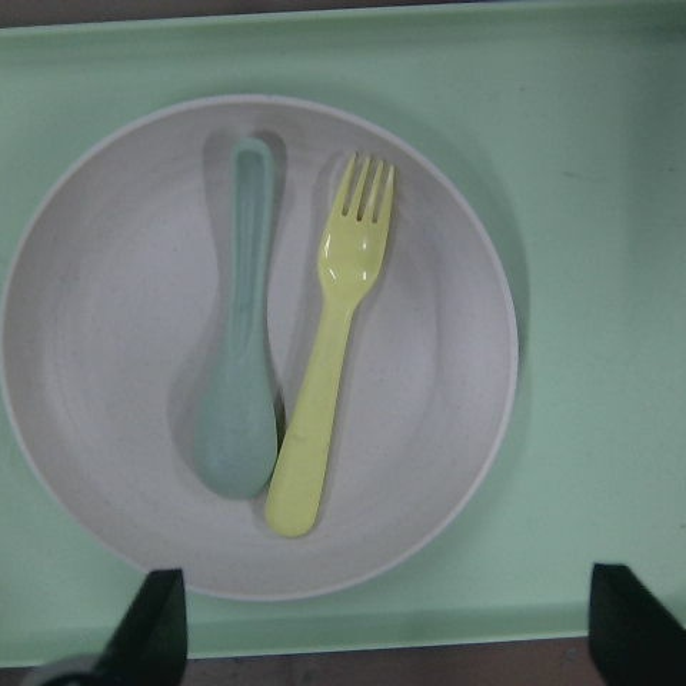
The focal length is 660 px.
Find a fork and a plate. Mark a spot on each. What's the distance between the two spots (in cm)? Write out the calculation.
Fork: pixel (352, 246), depth ≈ 26.0 cm
Plate: pixel (110, 315), depth ≈ 27.0 cm
Difference in the image plane ≈ 10.1 cm
Depth difference = 27.0 - 26.0 = 1.0 cm
Total distance = sqrt(difference in the image plane^2 + depth difference^2) = sqrt(10.1^2 + 1.0^2) = 10.1 cm
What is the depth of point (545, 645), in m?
0.312
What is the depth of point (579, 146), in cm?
26.5
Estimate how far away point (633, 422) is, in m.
0.288
